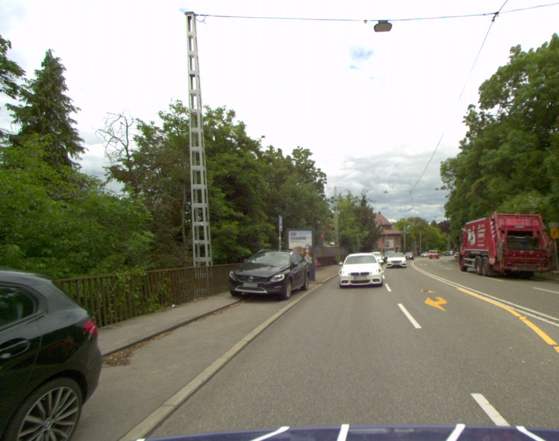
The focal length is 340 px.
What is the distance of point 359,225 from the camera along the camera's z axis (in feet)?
153

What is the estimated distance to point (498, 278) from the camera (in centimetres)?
1586

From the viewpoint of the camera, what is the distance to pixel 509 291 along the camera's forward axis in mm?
10992

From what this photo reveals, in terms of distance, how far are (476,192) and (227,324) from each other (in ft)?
93.5

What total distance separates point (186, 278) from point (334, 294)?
217 inches

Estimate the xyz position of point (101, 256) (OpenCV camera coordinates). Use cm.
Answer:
(-476, 107, 1058)

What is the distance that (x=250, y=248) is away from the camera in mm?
19820

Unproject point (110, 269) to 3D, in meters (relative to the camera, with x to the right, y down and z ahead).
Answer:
(-4.50, 1.42, 10.48)

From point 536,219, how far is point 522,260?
104 inches

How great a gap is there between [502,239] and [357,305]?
423 inches

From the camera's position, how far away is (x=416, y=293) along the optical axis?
11647mm

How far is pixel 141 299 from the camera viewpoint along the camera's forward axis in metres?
8.11

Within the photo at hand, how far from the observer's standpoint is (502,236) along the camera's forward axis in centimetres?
1555

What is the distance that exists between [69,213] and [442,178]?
150 feet

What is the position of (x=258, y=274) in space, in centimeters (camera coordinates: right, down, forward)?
(-52, 161, 1035)

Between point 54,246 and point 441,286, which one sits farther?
point 441,286

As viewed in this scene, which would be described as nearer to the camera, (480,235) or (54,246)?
(54,246)

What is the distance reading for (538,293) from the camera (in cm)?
1036

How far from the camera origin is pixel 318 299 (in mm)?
11516

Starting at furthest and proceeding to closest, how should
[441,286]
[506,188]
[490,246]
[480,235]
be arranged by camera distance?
[506,188], [480,235], [490,246], [441,286]

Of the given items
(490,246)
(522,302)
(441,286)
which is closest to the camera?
(522,302)

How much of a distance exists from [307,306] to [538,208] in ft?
57.7

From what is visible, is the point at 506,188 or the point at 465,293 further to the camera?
the point at 506,188
